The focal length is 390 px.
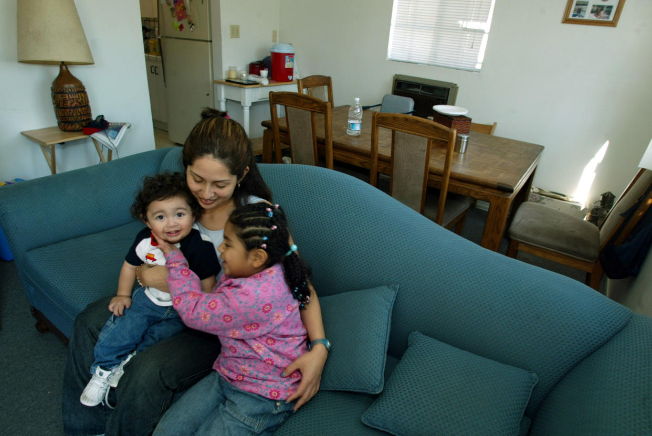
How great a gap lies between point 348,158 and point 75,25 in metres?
1.78

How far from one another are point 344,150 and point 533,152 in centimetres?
121

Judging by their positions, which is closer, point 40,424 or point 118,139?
point 40,424

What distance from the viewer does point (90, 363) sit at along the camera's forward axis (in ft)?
3.93

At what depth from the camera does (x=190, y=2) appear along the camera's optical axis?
3.71 meters

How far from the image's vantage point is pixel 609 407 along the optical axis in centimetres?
86

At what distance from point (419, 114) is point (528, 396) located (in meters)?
2.85

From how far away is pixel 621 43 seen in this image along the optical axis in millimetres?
2605

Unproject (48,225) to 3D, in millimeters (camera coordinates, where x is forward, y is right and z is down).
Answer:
(1622, -1169, 31)

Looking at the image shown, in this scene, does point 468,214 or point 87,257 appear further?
point 468,214

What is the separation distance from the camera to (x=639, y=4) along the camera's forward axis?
2.49 meters

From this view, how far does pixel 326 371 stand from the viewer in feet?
3.69

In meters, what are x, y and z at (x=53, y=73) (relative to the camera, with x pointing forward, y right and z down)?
(2.55, -1.80, -0.96)

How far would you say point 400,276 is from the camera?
4.22 ft

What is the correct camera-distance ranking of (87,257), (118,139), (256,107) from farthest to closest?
1. (256,107)
2. (118,139)
3. (87,257)

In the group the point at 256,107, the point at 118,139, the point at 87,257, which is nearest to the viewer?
the point at 87,257

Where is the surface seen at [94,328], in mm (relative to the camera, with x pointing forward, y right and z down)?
(1224, -735, 352)

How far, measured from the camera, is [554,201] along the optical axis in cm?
301

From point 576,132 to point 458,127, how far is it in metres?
1.21

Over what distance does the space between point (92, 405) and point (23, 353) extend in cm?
73

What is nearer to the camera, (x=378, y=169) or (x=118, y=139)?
(x=378, y=169)

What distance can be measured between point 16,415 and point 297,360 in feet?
3.65

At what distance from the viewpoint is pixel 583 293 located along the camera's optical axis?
1.13 meters
